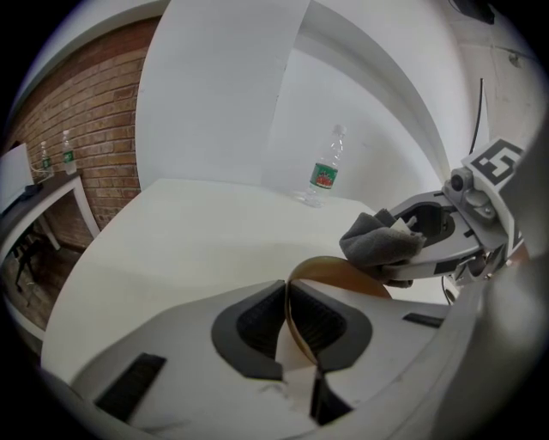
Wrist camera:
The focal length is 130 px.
What depth would a depth sensor at the camera report for the spot at pixel (x=205, y=231)? Use a full sentence. In this image, the depth of the spot at pixel (x=205, y=231) is roughly 18.6 centimetres.
Distance between the white table at (x=163, y=250) and the spot at pixel (x=396, y=234) please
Use a full sentence. Measured in 3D, the distance from the white table at (x=163, y=250) to the spot at pixel (x=396, y=234) is 25.6 centimetres.
What margin of depth does the spot at pixel (x=334, y=212) have over the white table at (x=163, y=250)? Use a full sentence. The spot at pixel (x=334, y=212) is more remote from the camera than the white table at (x=163, y=250) by 23.3 centimetres.
Looking from the camera, how much further away is the bowl at (x=343, y=273) than the spot at pixel (x=396, y=234)? Use a full sentence. In this image, the bowl at (x=343, y=273) is behind the spot at pixel (x=396, y=234) by roughly 6.1 centimetres.
What's the camera's distance to the spot at pixel (x=296, y=98)? Tell me briefly. The depth of the spot at pixel (x=296, y=98) is 39.7 centimetres.
please estimate depth for the spot at pixel (x=241, y=183)
Use a full sentence. Along the camera's viewing axis, the spot at pixel (x=241, y=183) is 38.3 centimetres out.
